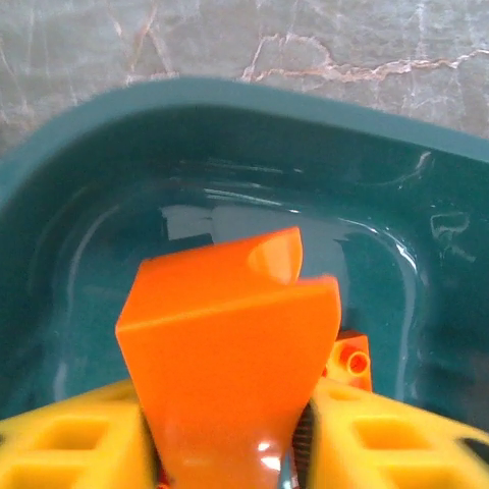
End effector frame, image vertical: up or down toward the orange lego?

up

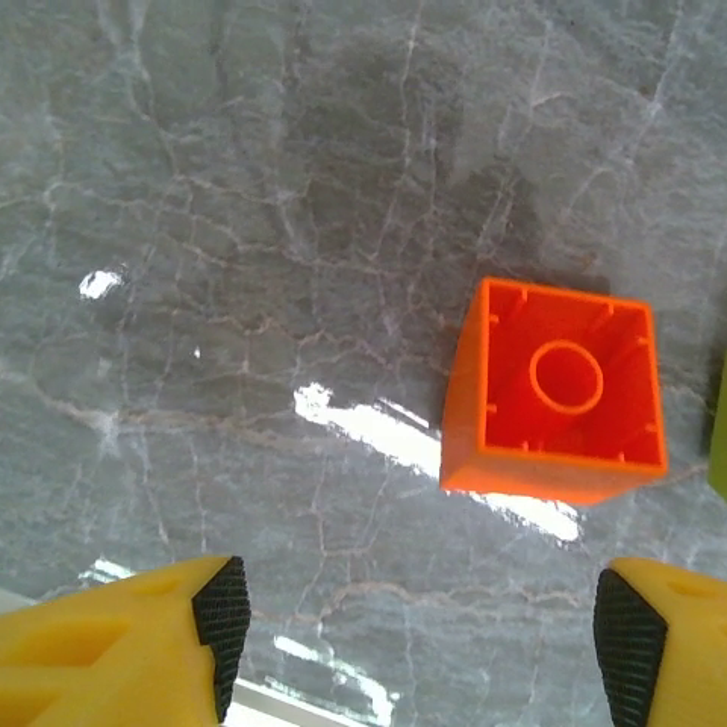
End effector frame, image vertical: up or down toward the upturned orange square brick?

up

